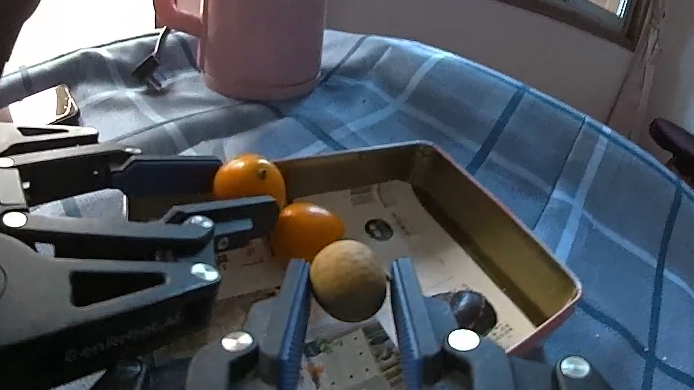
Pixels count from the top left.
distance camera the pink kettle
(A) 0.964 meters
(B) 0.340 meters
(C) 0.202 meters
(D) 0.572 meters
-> B
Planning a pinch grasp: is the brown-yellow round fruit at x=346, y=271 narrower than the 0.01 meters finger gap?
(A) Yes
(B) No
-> B
